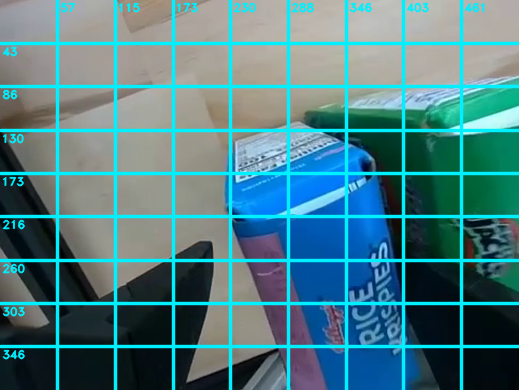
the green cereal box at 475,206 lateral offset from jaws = Right: 4 cm.
